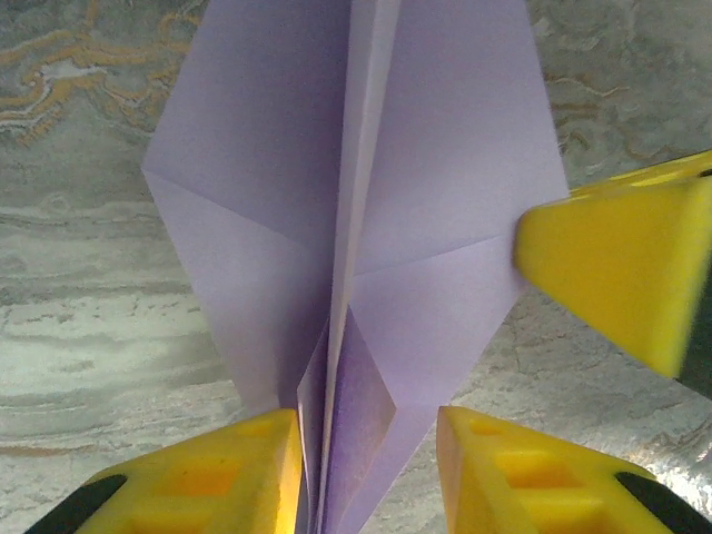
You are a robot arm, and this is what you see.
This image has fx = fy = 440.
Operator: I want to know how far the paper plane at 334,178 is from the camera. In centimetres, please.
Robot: 9.6
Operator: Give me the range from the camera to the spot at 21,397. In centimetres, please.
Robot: 10.0
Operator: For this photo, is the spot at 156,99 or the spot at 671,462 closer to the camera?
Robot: spot at 156,99
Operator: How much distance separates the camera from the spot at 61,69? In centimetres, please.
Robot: 8.8
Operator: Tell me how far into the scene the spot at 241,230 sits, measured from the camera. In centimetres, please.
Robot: 9.5
